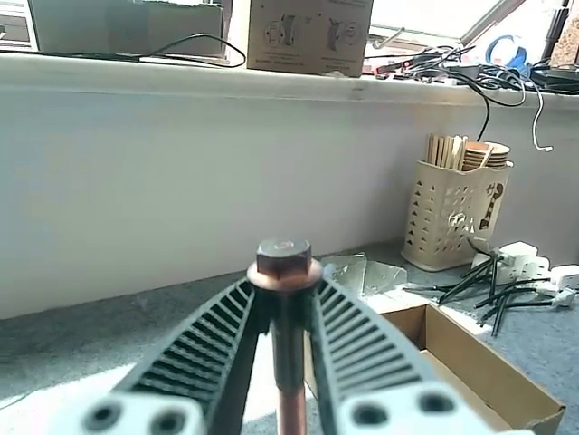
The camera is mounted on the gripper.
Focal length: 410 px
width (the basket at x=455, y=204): 0.14 m
